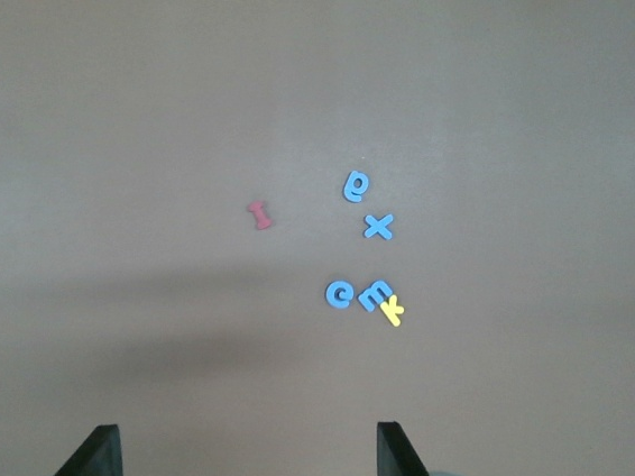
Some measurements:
### whats the distance gripper tips -> the blue letter seen at 339,292
Measure in mm. Roughly is fine.
It measures 361 millimeters.

